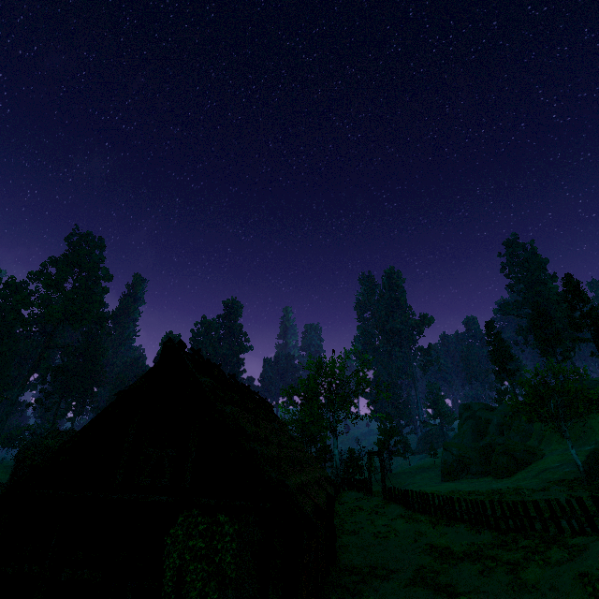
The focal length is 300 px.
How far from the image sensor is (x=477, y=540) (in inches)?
579

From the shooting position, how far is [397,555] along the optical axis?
52.2ft

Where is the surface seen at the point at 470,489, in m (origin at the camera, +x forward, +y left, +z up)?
(31.78, -18.13, -20.21)

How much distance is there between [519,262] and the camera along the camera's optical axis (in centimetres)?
7500

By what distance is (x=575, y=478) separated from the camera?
26516mm

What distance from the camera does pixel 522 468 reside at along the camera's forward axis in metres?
36.2

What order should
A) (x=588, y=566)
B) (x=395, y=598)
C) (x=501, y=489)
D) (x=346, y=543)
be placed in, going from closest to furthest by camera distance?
(x=588, y=566) → (x=395, y=598) → (x=346, y=543) → (x=501, y=489)

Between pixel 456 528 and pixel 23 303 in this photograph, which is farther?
pixel 23 303

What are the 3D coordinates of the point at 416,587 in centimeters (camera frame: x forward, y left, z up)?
(1273, -499, -1224)

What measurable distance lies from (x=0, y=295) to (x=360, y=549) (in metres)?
87.9

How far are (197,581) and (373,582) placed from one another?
404 inches

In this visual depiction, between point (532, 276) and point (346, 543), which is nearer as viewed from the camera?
point (346, 543)

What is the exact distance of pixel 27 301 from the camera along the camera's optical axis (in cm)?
6494

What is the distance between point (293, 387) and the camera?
127ft

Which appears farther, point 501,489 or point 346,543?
point 501,489

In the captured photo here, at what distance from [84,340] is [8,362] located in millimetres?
16235

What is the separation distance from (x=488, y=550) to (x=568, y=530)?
383 cm

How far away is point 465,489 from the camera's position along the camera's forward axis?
105 feet

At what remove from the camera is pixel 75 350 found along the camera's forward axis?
231 ft

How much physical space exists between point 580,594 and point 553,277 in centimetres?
7790

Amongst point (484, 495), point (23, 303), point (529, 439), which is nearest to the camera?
point (484, 495)

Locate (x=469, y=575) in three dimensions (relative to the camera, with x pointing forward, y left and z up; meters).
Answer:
(12.80, -7.26, -11.78)

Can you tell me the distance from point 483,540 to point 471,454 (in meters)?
33.4
